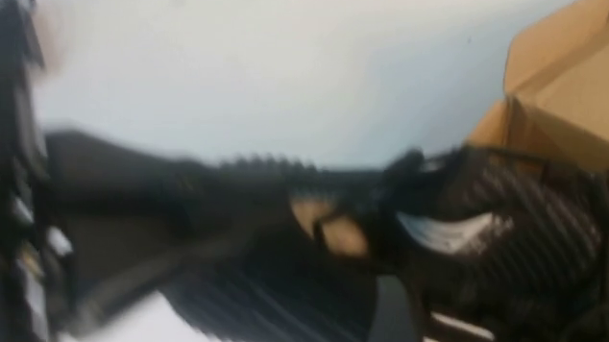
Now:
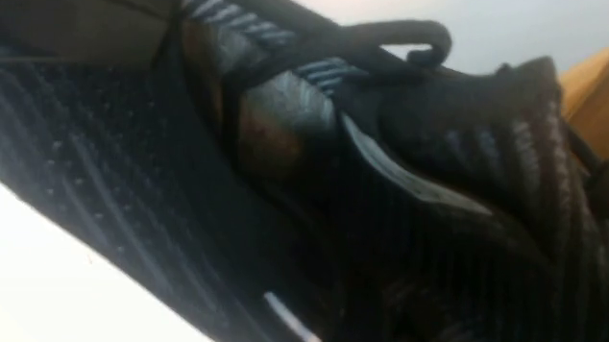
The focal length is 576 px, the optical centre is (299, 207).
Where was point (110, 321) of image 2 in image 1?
out of view
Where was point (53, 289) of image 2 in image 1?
out of view
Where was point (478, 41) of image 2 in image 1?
[413, 112]
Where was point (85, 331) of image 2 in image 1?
out of view
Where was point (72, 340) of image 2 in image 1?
out of view
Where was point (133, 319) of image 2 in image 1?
out of view
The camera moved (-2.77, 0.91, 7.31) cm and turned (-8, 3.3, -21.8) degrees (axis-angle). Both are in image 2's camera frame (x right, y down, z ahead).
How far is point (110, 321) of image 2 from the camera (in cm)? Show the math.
In image 1: out of view, so can't triangulate
Estimated depth: about 41.8 cm
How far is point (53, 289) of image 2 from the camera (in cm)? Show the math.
In image 1: out of view, so can't triangulate
Estimated depth: about 42.8 cm
